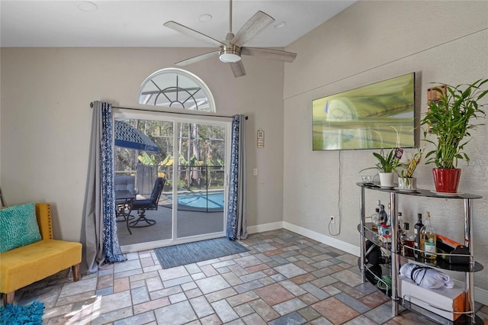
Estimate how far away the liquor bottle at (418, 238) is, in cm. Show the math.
Opposite edges: (420, 213), (416, 258)
Actual size ≈ 40.8 cm
Apparent size = √((420 − 416)² + (258 − 213)²) = 45 px
Focal length ≈ 240 px
Distance from the camera = focal length × actual size ÷ apparent size = 240 × 40.8 ÷ 45 = 217.6 cm
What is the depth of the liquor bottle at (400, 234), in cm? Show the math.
Opposite edges: (400, 211), (400, 251)
Actual size ≈ 37.7 cm
Apparent size = 251 − 211 = 40 px
Distance from the camera = focal length × actual size ÷ apparent size = 240 × 37.7 ÷ 40 = 226.2 cm
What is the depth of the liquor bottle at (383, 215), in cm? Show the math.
Opposite edges: (382, 204), (385, 223)
Actual size ≈ 22.9 cm
Apparent size = √((385 − 382)² + (223 − 204)²) = 19 px
Distance from the camera = focal length × actual size ÷ apparent size = 240 × 22.9 ÷ 19 = 289.3 cm
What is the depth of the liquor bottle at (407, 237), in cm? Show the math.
Opposite edges: (406, 221), (406, 256)
Actual size ≈ 32.9 cm
Apparent size = 256 − 221 = 35 px
Distance from the camera = focal length × actual size ÷ apparent size = 240 × 32.9 ÷ 35 = 225.6 cm
